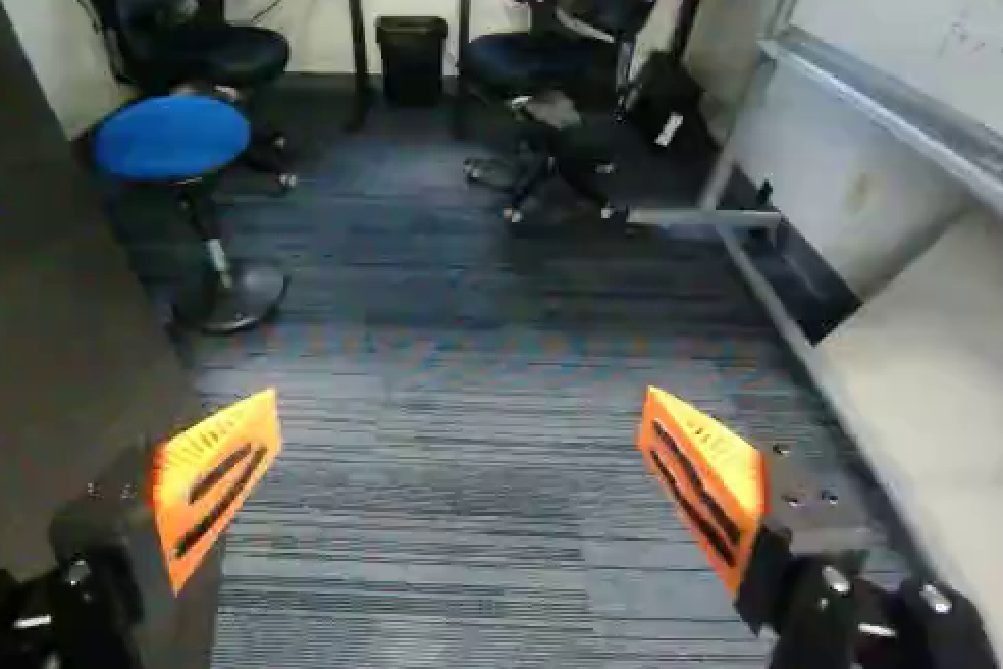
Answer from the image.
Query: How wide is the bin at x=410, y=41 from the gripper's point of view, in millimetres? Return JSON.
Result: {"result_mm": 306}
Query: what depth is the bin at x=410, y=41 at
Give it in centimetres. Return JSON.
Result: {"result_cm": 244.4}
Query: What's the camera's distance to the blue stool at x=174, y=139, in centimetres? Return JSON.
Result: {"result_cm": 107.8}
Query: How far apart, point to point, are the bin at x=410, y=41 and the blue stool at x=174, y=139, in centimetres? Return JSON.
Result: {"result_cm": 169.8}
